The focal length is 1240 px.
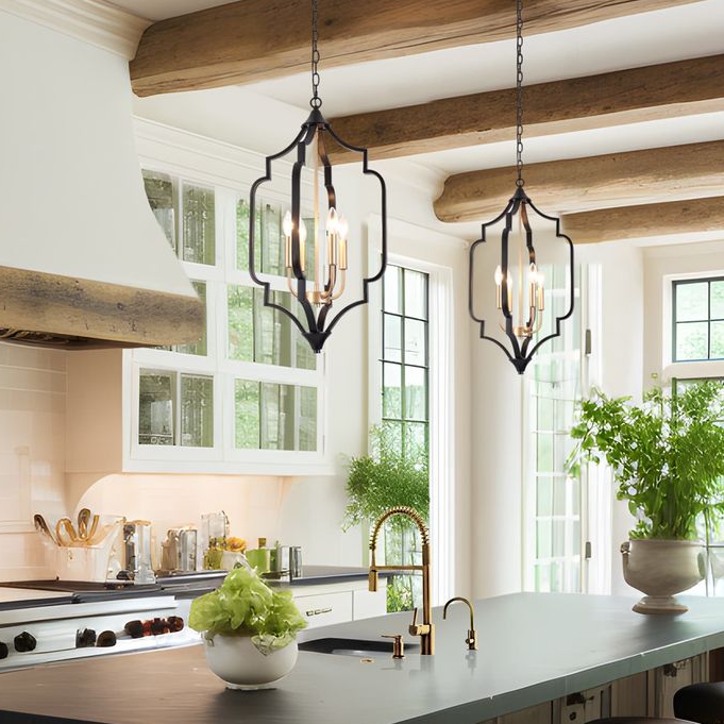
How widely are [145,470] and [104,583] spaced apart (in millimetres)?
462

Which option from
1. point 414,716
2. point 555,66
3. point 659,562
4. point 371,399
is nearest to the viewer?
point 414,716

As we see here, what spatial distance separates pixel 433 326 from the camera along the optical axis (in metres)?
7.69

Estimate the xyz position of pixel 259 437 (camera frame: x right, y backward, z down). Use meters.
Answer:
(-0.45, -5.45, 0.33)

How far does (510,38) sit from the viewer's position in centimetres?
452

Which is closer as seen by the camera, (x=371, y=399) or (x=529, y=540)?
(x=371, y=399)

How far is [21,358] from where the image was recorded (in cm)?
480

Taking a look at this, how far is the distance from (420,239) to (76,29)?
3.08 metres

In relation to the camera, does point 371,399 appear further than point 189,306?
Yes

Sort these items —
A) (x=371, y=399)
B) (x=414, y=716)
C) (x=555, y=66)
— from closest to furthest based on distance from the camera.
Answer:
(x=414, y=716) → (x=555, y=66) → (x=371, y=399)

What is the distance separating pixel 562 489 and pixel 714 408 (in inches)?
43.8

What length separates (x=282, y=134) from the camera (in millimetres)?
5905

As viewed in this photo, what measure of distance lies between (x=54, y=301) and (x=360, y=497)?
8.24 feet

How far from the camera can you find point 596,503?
8415 millimetres

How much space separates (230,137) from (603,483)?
4.11 metres

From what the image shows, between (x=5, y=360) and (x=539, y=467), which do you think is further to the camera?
(x=539, y=467)

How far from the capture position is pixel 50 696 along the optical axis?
95.5 inches

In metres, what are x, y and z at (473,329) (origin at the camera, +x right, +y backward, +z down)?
(0.72, -8.00, -0.21)

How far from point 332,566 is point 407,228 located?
207 cm

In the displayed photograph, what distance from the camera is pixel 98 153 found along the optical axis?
4.62 meters

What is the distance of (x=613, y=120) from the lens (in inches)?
214

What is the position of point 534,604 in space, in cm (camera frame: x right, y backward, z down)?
(59, -428, 83)

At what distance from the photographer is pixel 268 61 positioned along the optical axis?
4510mm
